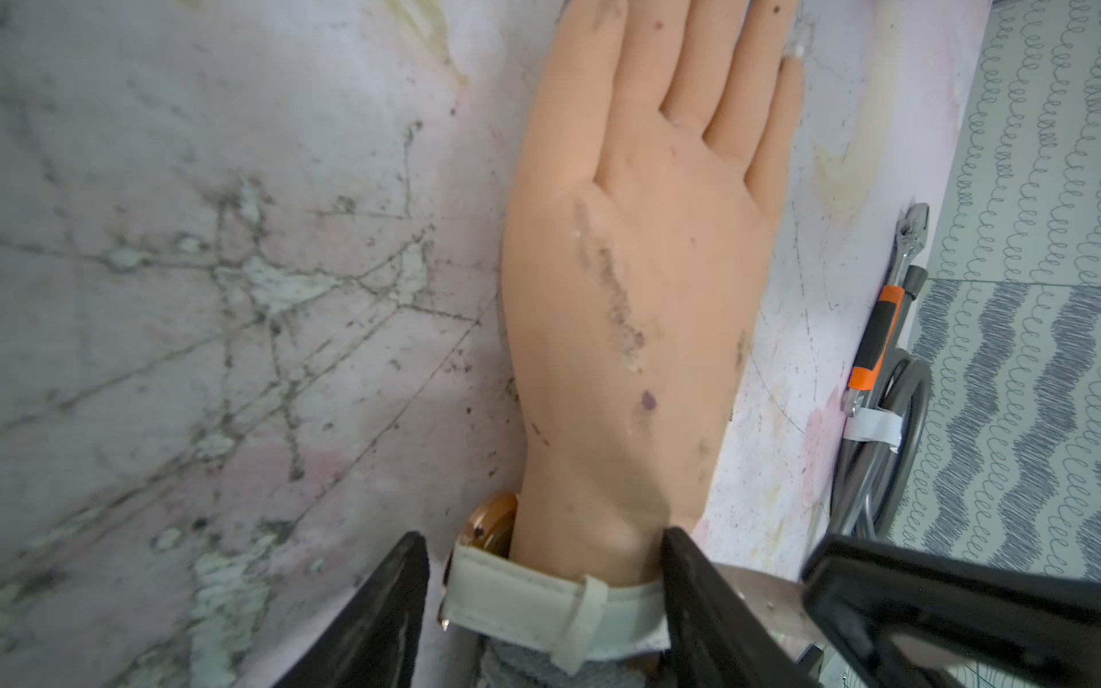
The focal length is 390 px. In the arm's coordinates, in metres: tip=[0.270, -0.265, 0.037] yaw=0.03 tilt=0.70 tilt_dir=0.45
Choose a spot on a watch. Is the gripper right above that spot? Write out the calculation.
Watch: at (554, 601)
Spot straight below the gripper: (543, 554)
Gap right in the picture ~ -0.007 m, after correcting for the viewing angle (in raw pixels, the point is right of the landing spot)
Gap up in the picture ~ 0.001 m
Picture right, in the arm's axes = (cos(yaw), sin(yaw)) = (cos(0.03), sin(0.03)) = (1.000, 0.030)
Picture up, in the arm's axes = (-sin(yaw), cos(yaw)) = (-0.030, 1.000)
Move = gap right * picture right + gap up * picture up = -0.007 * (1.000, 0.030) + 0.001 * (-0.030, 1.000) = (-0.007, 0.001) m
Target = tip + move = (0.270, -0.265) + (-0.007, 0.001) = (0.263, -0.264) m
Length of the move = sqrt((-0.007)**2 + 0.001**2) = 0.007 m
Lined up (within 0.02 m)? 0.007 < 0.02, so yes
